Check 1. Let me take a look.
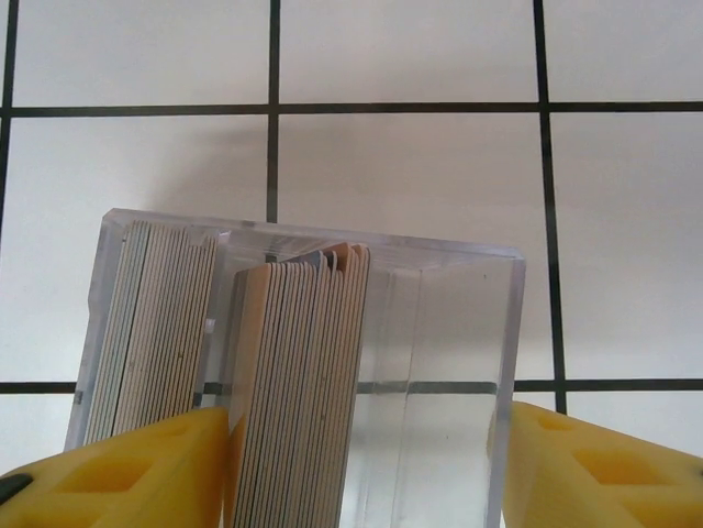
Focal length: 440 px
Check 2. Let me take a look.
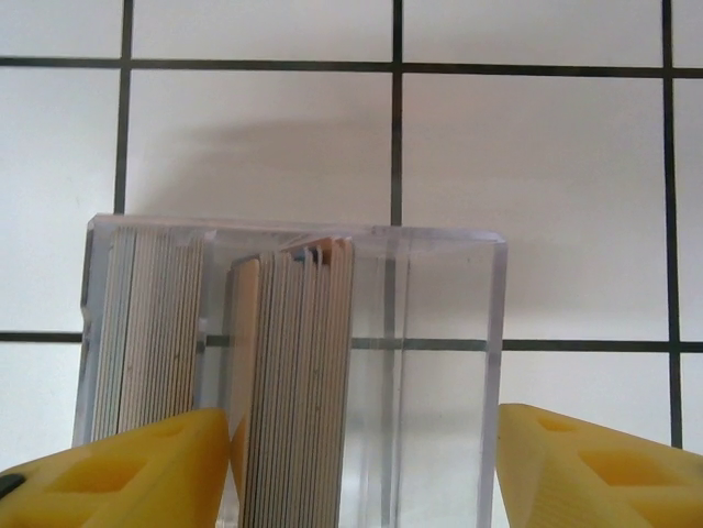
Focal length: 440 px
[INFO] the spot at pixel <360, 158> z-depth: 157 mm
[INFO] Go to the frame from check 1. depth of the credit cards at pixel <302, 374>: 85 mm
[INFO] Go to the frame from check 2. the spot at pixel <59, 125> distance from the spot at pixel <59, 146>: 8 mm
